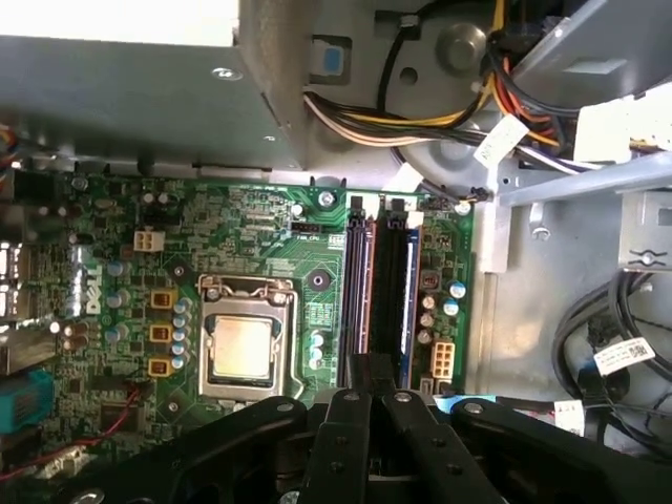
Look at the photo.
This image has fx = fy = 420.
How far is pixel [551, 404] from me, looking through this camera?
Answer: 216 millimetres
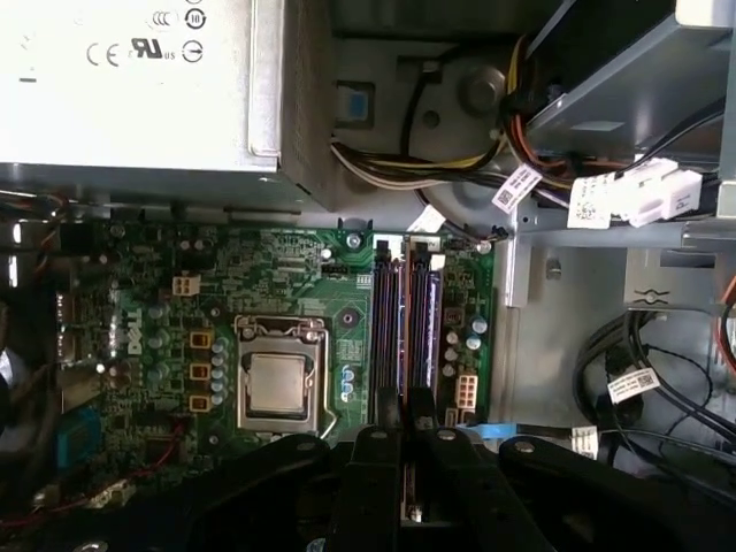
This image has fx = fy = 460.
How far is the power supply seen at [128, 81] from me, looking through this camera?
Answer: 107 millimetres
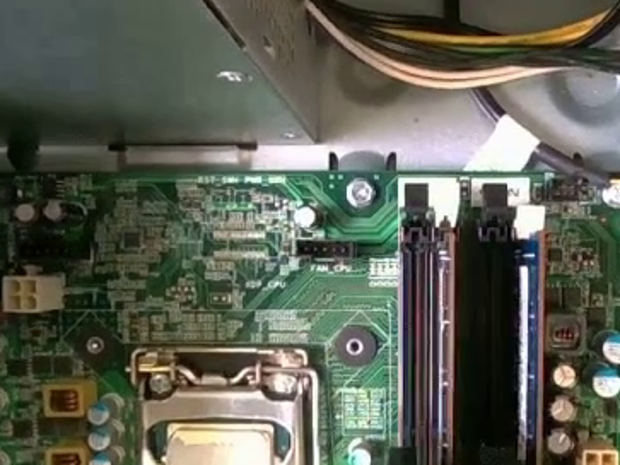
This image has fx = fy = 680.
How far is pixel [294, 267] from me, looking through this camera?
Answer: 194 millimetres
